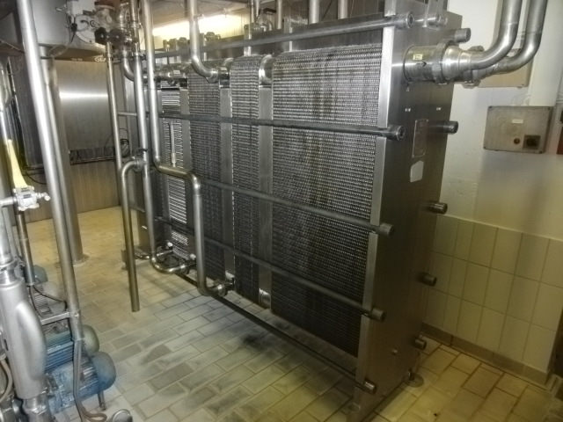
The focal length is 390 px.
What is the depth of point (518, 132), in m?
1.955
